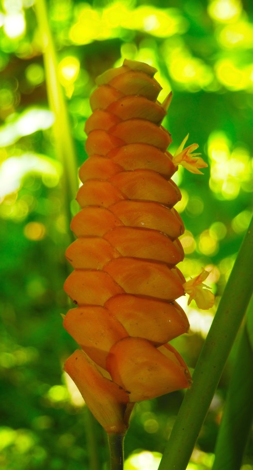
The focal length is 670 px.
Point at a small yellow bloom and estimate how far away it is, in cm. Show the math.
Position in the image: (200, 291)
Endpoints: (194, 277), (206, 309)
Apparent span = √((206 - 194)² + (309 - 277)²) = 34 px
Real span ≈ 1.8 cm
Depth = focal length · real span / apparent span = 670 · 1.8 / 34 = 35.5 cm
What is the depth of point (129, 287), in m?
0.331
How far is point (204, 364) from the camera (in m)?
0.349
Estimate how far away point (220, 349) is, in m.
0.348
